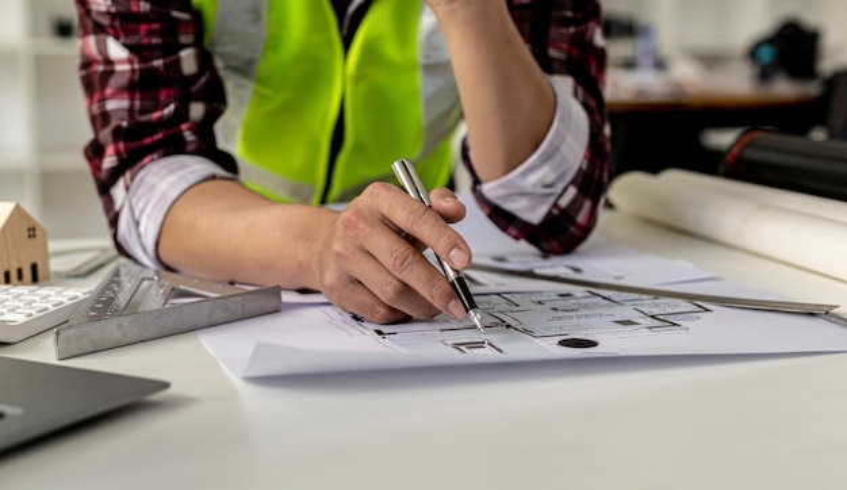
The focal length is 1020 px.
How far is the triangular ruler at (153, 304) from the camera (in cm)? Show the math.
Opposite edges: (53, 338), (279, 288)
Actual size ≈ 15.3 cm
Apparent size = sqrt((279 - 53)^2 + (338 - 288)^2) = 231 px
Distance from the camera = focal length * actual size / apparent size = 1020 * 15.3 / 231 = 67.6 cm
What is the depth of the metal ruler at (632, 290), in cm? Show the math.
Opposite edges: (475, 269), (832, 311)
Actual size ≈ 26.2 cm
Apparent size = sqrt((832 - 475)^2 + (311 - 269)^2) = 359 px
Distance from the camera = focal length * actual size / apparent size = 1020 * 26.2 / 359 = 74.4 cm
